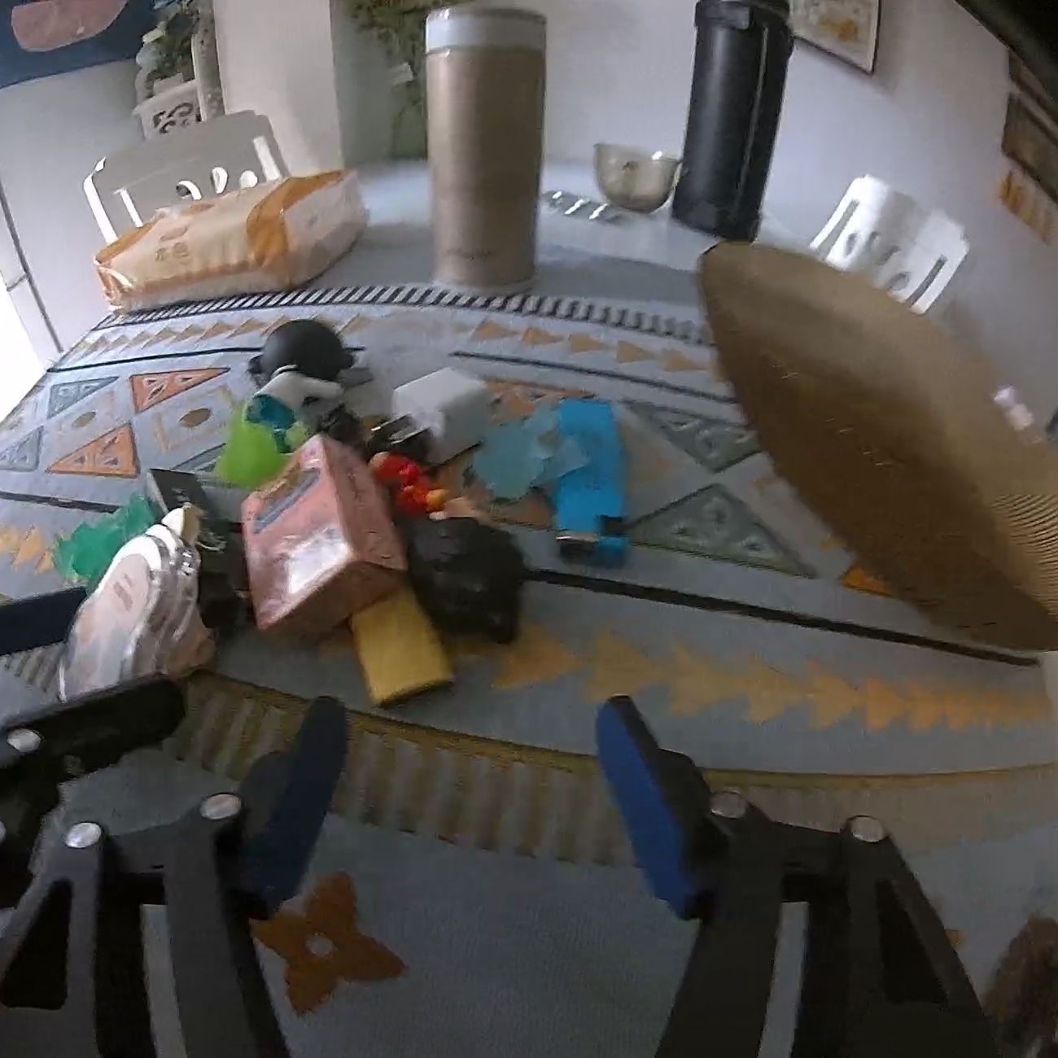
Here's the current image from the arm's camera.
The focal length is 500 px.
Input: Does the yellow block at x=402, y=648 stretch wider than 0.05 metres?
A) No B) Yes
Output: A
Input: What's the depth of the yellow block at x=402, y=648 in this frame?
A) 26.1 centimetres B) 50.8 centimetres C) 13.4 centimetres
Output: C
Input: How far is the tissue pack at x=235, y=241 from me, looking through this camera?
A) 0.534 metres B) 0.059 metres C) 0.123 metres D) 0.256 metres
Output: D
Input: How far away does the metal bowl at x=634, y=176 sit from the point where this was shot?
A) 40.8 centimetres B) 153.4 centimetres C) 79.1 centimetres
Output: A
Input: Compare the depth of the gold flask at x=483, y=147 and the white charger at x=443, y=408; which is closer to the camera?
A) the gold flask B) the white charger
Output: B
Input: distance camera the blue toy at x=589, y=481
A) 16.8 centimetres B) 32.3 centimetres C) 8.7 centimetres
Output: A
